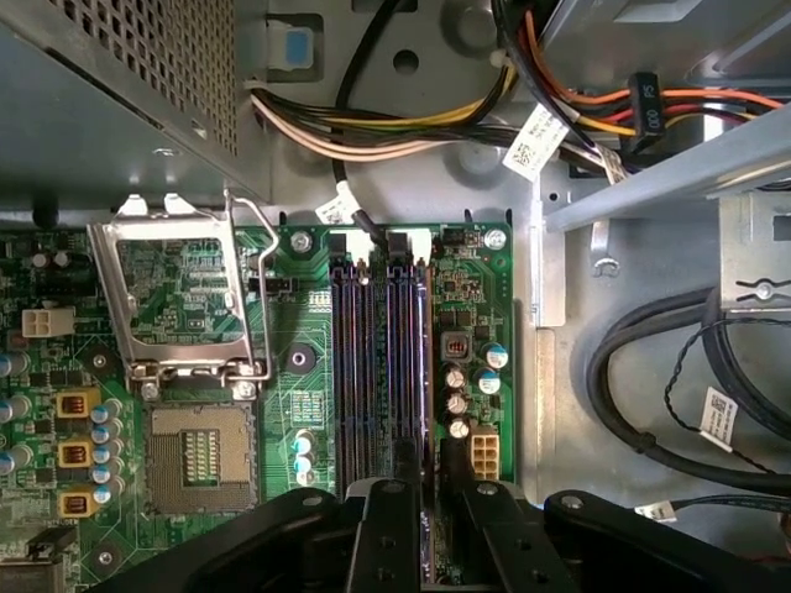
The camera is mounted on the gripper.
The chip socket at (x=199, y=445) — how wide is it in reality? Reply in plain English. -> roughly 4.0 centimetres
